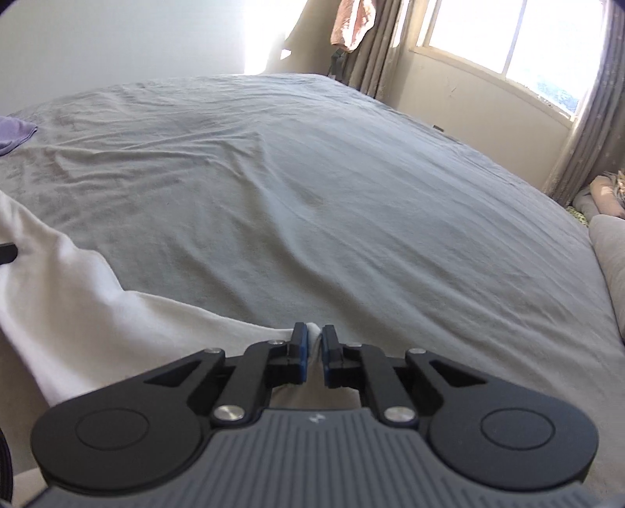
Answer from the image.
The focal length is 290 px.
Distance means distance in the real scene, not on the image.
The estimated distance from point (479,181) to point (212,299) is 65.1 centimetres.
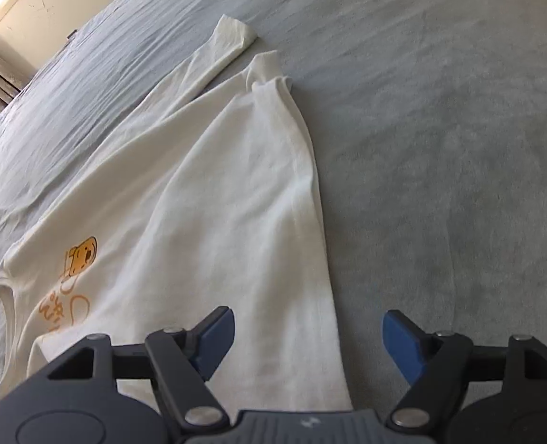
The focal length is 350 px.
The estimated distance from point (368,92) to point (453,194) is 11.7 centimetres.
